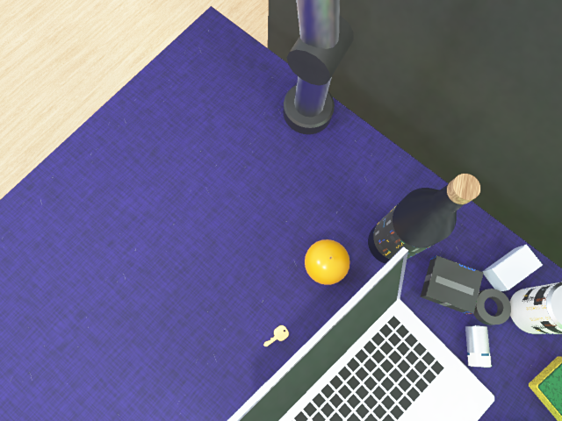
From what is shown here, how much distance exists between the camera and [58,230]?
0.750 meters

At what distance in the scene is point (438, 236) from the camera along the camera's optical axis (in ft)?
1.866

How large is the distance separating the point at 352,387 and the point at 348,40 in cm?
52.1

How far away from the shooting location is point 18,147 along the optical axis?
1.670 m

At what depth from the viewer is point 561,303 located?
2.100 ft

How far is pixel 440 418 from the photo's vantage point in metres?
0.683

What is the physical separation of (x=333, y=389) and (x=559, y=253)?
29.13 inches

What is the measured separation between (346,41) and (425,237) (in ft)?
0.970

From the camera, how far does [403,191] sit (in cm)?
79.4

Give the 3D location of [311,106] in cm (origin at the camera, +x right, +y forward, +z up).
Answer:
(5.2, 75.3, 17.7)

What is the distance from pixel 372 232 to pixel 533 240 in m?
0.613

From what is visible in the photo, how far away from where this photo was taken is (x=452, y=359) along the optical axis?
2.321ft

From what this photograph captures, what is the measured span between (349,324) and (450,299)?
22.3 cm

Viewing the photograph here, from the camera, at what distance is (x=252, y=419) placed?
54.7 cm

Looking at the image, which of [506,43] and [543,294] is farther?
[506,43]

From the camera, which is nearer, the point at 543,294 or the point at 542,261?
the point at 543,294

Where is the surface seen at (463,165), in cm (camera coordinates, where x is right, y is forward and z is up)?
(44.0, 106.9, 10.9)

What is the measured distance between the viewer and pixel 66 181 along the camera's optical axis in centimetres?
77.4

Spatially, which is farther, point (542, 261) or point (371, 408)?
point (542, 261)

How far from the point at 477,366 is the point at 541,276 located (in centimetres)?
20.5

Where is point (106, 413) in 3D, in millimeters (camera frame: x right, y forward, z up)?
(-266, 676, -311)
